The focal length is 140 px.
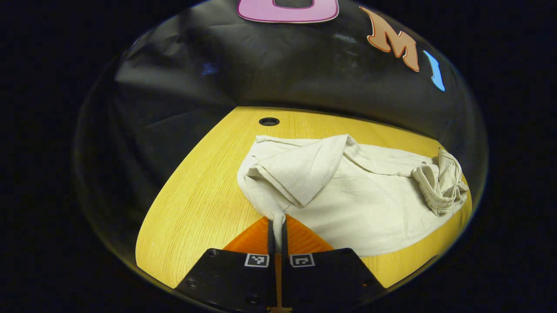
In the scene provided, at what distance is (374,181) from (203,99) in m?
0.51

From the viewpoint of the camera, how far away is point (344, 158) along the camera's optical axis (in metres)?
0.21

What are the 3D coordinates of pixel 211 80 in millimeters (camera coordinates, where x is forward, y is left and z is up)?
(331, 206, 275)

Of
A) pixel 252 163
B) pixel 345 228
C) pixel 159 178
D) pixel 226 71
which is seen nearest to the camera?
pixel 345 228

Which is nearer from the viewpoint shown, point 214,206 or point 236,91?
point 214,206

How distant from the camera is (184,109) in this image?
0.36 m

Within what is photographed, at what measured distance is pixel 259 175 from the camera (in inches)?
6.46

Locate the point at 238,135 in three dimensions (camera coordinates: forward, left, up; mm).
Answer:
(295, 88, 59)

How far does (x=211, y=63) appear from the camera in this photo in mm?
284

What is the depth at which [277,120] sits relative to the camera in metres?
0.36

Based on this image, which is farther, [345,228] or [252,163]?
[252,163]

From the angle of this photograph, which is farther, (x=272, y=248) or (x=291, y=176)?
(x=291, y=176)

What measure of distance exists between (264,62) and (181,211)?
1.398ft

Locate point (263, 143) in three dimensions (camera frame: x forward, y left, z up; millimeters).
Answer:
(254, 27, 33)

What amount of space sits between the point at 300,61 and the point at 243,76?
176 mm

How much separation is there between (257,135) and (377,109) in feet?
1.37

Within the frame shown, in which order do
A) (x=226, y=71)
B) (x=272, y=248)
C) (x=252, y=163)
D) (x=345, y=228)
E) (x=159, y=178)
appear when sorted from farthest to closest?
1. (x=159, y=178)
2. (x=226, y=71)
3. (x=252, y=163)
4. (x=345, y=228)
5. (x=272, y=248)

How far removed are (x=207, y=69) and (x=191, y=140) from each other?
0.960ft

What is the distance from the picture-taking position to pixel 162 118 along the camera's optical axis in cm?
34.2

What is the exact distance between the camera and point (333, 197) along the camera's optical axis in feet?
0.52

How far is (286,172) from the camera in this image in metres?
0.16

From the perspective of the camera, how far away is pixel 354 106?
1.250ft

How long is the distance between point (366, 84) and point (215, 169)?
0.48 metres
